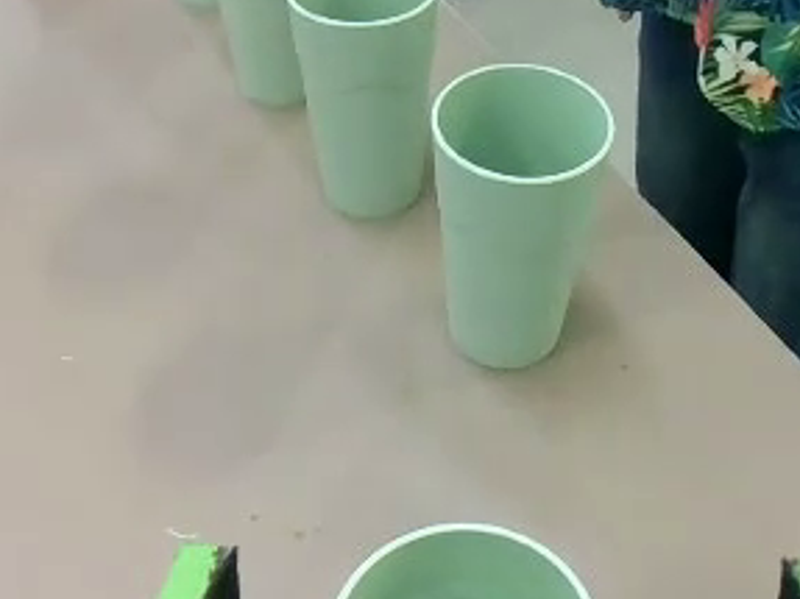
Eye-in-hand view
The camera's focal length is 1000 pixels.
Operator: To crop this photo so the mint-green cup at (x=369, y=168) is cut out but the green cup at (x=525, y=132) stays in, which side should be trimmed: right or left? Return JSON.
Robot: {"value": "left"}
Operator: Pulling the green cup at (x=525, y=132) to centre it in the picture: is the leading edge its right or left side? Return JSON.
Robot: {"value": "left"}
